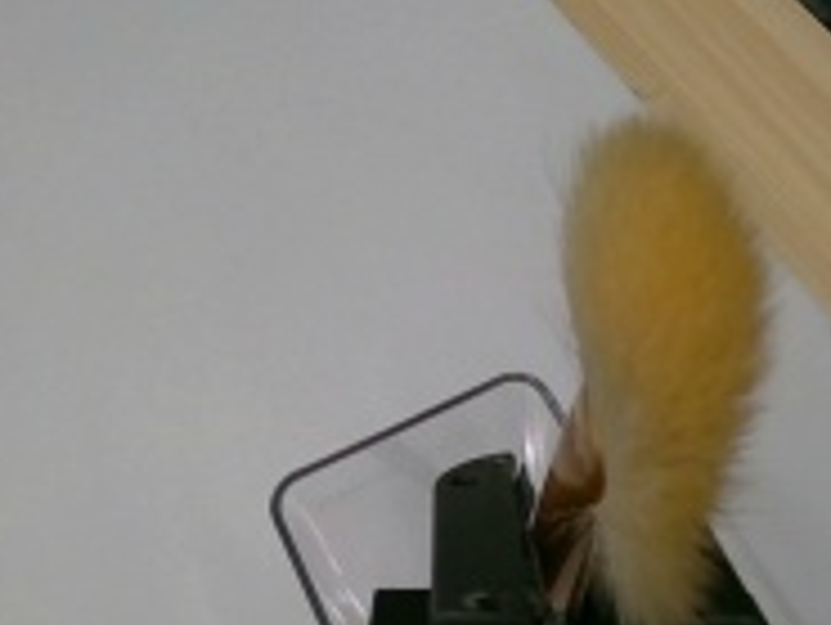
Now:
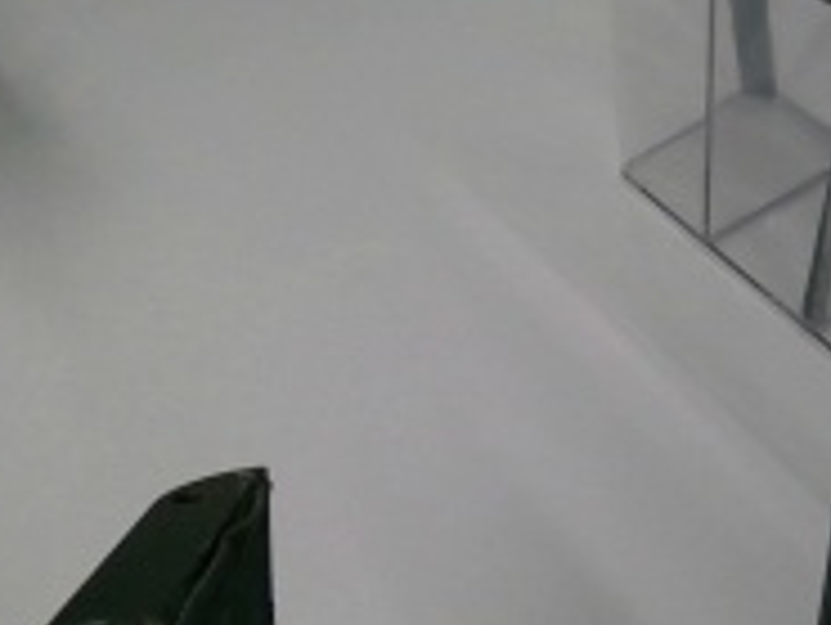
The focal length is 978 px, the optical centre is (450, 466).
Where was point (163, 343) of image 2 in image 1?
out of view
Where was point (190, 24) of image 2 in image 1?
out of view
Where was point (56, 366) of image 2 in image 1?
out of view
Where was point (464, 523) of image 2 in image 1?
out of view
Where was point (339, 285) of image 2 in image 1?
out of view
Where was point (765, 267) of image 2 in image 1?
out of view
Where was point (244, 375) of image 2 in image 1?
out of view
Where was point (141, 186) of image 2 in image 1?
out of view
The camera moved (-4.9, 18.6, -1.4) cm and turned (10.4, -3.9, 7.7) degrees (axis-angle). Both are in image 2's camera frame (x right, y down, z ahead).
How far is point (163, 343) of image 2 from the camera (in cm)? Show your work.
In image 1: out of view, so can't triangulate
Depth ≈ 28.1 cm
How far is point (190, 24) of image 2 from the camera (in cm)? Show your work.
In image 1: out of view, so can't triangulate
Depth ≈ 37.6 cm
